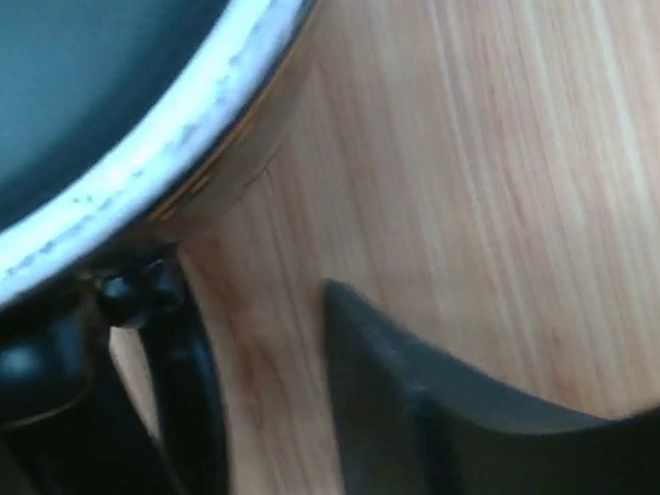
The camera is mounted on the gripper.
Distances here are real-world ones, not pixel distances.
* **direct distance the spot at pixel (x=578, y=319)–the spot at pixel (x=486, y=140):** 4.9 centimeters
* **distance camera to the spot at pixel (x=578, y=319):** 16.5 centimeters
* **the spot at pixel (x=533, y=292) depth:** 16.3 centimeters
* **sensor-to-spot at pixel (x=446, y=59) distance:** 15.6 centimeters
